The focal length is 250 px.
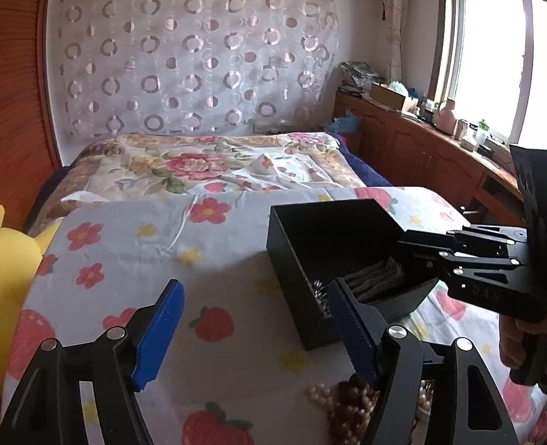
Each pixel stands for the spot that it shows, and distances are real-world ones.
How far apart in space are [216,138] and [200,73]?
0.80 meters

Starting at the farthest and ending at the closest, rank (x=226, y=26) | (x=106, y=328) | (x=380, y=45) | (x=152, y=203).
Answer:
(x=380, y=45), (x=226, y=26), (x=152, y=203), (x=106, y=328)

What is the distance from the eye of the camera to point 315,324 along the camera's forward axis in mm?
163

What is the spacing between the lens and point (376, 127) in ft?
5.55

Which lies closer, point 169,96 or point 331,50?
point 169,96

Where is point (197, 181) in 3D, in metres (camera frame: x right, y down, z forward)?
(-0.279, -0.149, 0.882)

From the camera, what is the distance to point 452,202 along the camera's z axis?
117.9 centimetres

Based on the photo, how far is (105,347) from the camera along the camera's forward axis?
0.06 m

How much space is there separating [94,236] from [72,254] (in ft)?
0.12

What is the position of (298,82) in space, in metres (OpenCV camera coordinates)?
(0.221, -1.169, 1.864)

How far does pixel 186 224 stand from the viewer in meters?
0.29

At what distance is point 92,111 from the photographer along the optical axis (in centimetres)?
144.5

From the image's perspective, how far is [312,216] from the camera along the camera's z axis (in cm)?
26.0

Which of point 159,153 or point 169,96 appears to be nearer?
point 159,153

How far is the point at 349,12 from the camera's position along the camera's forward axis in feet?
5.12

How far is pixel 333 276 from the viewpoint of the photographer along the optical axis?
0.25 m

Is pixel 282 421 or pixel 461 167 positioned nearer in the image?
pixel 282 421

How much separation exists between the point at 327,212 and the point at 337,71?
7.146ft

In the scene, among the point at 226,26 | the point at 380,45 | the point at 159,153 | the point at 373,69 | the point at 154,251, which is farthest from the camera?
the point at 373,69

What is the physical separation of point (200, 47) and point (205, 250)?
1857mm

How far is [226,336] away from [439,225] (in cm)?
37.4

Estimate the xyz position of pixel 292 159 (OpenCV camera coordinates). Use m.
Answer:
(0.092, -0.294, 1.150)

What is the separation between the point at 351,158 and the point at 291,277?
1.17m
